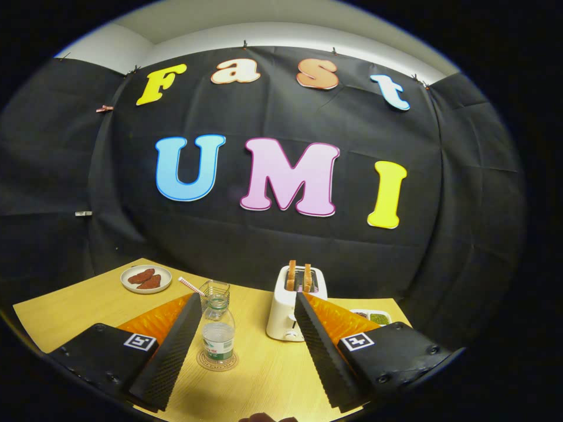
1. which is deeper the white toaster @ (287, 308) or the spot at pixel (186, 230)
the spot at pixel (186, 230)
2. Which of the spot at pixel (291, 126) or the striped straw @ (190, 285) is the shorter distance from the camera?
the striped straw @ (190, 285)
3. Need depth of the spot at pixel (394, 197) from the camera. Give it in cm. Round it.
69 centimeters
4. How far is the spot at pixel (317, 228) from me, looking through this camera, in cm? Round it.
70 centimeters
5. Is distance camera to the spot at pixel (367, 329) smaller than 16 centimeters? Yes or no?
yes
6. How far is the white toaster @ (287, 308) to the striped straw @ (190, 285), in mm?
247 millimeters
